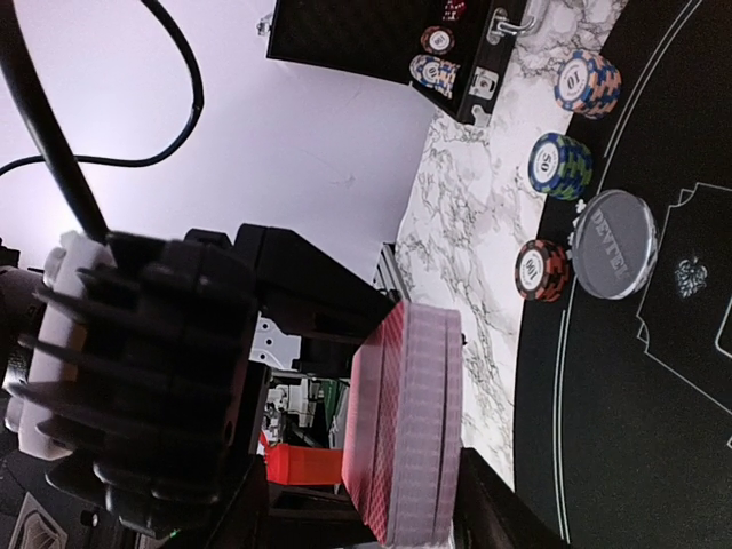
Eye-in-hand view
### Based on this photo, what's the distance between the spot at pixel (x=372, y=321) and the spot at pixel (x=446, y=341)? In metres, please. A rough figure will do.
About 0.04 m.

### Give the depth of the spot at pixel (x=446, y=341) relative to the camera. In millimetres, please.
Roughly 95 mm from the viewpoint.

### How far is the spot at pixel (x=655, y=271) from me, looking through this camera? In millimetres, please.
Looks like 158 mm.

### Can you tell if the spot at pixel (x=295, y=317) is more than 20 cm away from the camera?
no

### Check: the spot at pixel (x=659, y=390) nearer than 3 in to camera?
no

